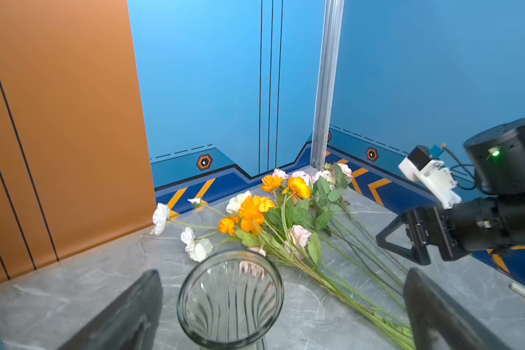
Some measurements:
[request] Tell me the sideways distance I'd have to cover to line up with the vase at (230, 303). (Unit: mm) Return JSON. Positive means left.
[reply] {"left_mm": 57}
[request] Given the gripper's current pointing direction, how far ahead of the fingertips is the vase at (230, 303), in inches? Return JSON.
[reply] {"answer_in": 4.4}
